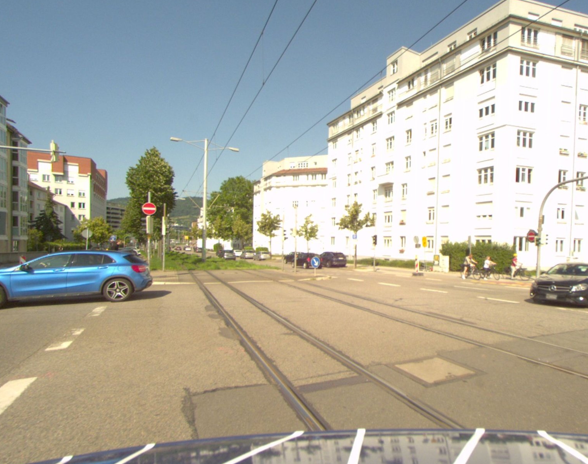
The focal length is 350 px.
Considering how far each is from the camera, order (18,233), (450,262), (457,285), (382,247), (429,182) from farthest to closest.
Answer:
1. (18,233)
2. (382,247)
3. (429,182)
4. (450,262)
5. (457,285)

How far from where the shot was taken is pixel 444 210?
30.8m

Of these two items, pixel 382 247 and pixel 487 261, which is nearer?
pixel 487 261

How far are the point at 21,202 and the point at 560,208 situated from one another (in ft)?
183

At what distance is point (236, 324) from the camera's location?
8.10 meters

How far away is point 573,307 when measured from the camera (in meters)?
9.21

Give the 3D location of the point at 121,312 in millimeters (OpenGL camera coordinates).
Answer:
(-4316, -2141, -10100)

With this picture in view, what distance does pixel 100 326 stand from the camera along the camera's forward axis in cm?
845

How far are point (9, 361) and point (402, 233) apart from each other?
1355 inches

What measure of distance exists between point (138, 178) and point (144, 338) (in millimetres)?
27682

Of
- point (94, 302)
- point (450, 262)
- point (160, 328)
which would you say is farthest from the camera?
point (450, 262)

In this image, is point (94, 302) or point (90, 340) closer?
point (90, 340)

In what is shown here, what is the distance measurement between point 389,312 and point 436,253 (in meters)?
25.0

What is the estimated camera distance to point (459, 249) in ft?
85.7

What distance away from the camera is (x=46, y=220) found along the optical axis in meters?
83.7

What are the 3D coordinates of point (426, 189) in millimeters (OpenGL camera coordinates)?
(13280, 4203, -33271)

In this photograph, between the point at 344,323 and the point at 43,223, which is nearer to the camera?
the point at 344,323

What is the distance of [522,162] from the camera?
25.1m

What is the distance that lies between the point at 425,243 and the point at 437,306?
1940 cm

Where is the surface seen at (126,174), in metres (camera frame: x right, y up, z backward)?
(-12.86, 4.45, -31.84)

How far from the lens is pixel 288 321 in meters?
8.24

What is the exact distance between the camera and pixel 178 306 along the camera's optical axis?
1030cm

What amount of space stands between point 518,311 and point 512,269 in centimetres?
1355
